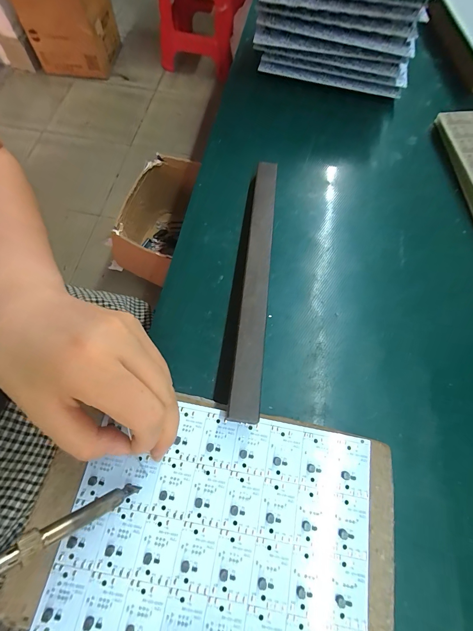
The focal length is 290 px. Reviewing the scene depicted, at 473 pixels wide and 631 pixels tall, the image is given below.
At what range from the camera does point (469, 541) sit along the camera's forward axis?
18.7cm

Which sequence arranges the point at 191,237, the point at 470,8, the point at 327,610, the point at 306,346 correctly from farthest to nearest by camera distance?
the point at 470,8, the point at 191,237, the point at 306,346, the point at 327,610

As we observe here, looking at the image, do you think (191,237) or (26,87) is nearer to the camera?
(191,237)

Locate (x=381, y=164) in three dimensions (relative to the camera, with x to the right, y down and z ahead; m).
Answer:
(0.156, -0.162, 0.316)

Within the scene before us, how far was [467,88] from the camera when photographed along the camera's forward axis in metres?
0.380

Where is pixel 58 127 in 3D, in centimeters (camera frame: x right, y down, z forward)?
(-74.6, -78.7, 123.3)

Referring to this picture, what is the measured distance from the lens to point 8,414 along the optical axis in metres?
0.232

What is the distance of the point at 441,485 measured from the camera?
200mm

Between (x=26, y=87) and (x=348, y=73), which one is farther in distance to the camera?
(x=26, y=87)

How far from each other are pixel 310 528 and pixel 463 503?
11.1cm

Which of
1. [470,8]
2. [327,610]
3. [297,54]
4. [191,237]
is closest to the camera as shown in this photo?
[327,610]

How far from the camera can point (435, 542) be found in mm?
188

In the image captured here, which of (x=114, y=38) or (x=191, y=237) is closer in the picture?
(x=191, y=237)

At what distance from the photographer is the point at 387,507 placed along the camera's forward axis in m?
0.185

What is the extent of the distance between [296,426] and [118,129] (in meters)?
1.439

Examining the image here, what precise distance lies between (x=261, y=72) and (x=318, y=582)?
475 mm

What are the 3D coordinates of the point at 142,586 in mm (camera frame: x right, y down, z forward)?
(-50, 144, 157)

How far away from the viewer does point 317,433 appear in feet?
0.622

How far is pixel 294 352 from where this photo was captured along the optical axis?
0.760 ft

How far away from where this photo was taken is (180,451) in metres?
0.183

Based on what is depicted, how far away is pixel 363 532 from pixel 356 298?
0.541ft

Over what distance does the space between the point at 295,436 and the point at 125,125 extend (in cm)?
147.1

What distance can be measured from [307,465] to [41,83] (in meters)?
1.801
